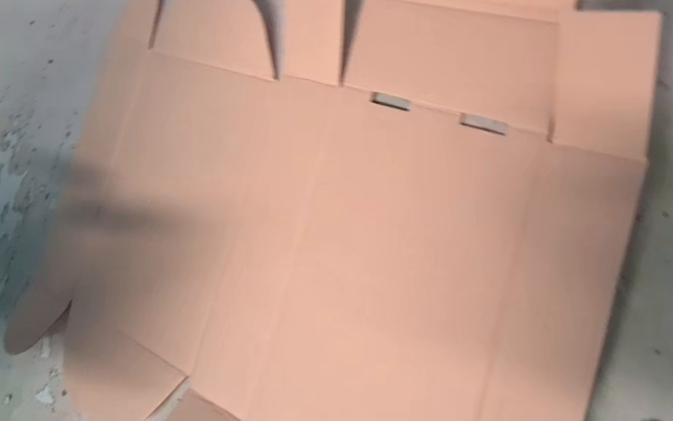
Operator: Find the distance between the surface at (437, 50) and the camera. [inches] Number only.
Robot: 8.1
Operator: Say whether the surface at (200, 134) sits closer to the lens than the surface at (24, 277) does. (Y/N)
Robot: Y
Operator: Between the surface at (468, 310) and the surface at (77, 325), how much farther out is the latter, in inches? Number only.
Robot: 5.6
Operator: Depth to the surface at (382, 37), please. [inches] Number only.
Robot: 8.8
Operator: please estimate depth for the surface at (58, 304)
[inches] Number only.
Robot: 13.4
